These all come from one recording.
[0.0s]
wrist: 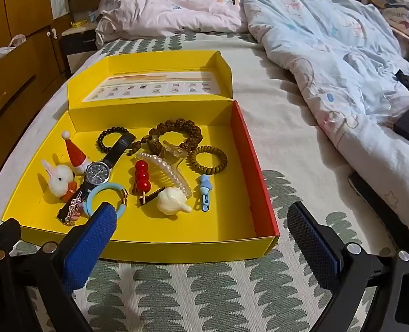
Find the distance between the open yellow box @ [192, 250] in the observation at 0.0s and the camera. 0.187 meters
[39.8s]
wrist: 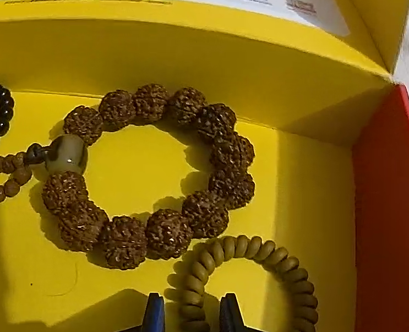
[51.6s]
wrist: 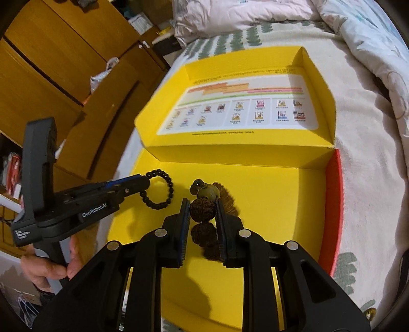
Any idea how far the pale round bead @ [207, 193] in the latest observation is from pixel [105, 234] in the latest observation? 0.365 meters
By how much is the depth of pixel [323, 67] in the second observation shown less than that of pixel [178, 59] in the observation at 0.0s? 0.384 meters
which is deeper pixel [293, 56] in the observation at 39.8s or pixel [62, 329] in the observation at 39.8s pixel [293, 56] in the observation at 39.8s
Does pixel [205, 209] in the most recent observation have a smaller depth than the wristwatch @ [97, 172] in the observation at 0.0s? yes
